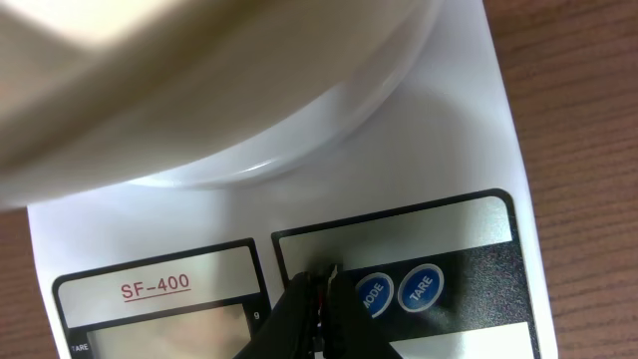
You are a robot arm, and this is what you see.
If you had to point to where the white digital scale seen at (166, 263) is, would you point right or left of centre?
Left.
Which side of the image, left or right, is nearer to the white digital scale seen at (166, 263)?
Left.
